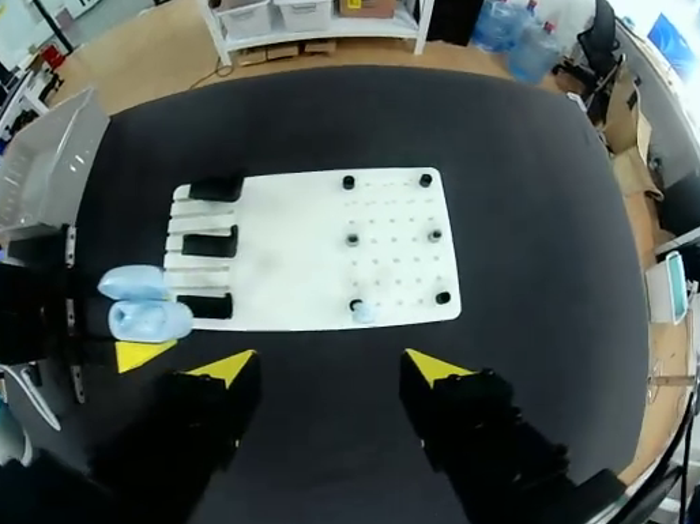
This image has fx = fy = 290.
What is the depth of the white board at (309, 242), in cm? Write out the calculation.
True size ≈ 15.6 cm
Opposite edges: (305, 173), (316, 330)
Size in the image = √((316 - 305)² + (330 - 173)²) = 157 px
Distance = focal length × true size / size in the image = 290 × 15.6 / 157 = 28.8 cm
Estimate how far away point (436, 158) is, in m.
0.301
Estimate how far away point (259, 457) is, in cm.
22.1
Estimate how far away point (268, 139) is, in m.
0.313
